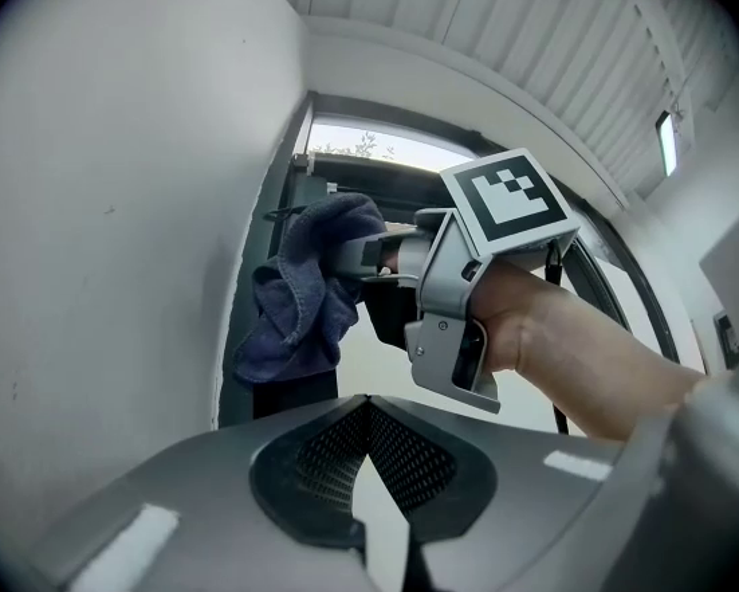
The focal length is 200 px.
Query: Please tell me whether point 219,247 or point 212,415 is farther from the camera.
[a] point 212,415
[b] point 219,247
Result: [b] point 219,247
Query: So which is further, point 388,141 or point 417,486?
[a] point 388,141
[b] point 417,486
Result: [a] point 388,141
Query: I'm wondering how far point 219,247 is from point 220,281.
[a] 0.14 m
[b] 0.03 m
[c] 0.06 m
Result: [b] 0.03 m
